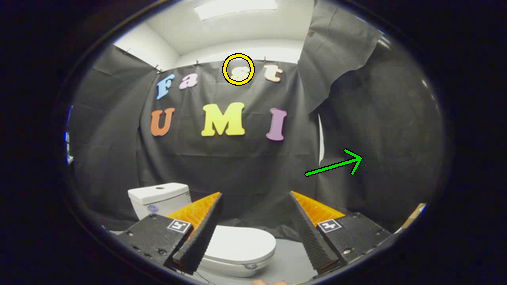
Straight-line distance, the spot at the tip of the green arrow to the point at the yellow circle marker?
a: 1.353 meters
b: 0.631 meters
a
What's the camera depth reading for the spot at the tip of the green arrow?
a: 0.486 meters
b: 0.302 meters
a
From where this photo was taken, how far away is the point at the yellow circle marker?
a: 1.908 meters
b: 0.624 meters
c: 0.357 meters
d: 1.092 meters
d
